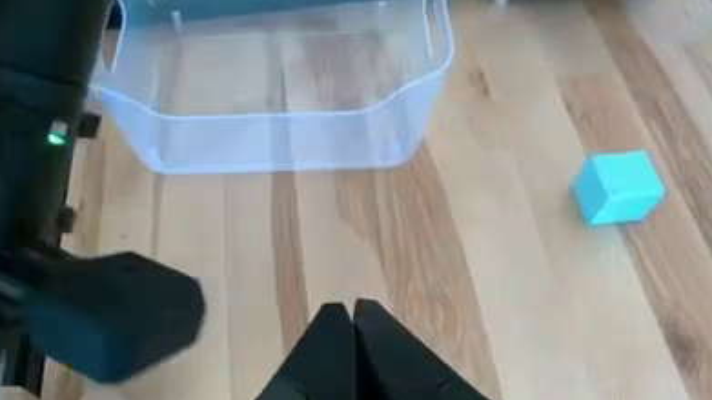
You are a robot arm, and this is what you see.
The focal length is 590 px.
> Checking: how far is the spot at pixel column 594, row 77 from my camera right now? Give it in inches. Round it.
16 in
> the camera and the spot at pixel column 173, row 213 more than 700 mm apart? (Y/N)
N
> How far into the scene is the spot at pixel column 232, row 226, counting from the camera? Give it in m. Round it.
0.34 m
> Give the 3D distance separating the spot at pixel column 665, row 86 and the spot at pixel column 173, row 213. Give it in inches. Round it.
13 in
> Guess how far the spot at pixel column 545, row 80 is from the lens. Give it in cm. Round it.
41 cm
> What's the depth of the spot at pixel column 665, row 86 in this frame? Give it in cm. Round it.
41 cm
